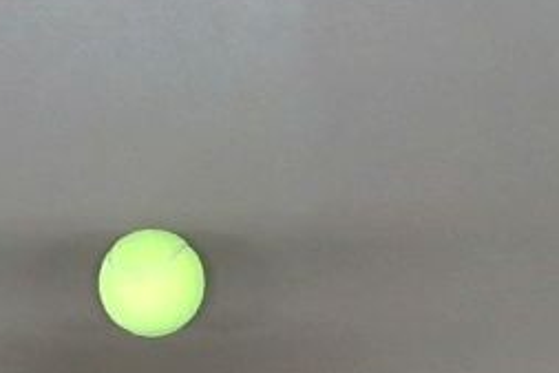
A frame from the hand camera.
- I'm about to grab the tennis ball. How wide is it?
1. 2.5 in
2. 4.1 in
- 1
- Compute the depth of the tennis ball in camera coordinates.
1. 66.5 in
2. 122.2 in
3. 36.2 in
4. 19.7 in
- 4
